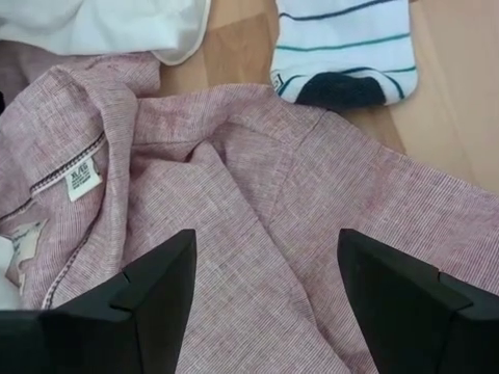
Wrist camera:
- sideways move to the pink shirt seen at (241,187) (cm; use signs: + is left): +0.7
- the pink shirt seen at (241,187) ahead of fingertips along the gripper's axis (cm): 8.4
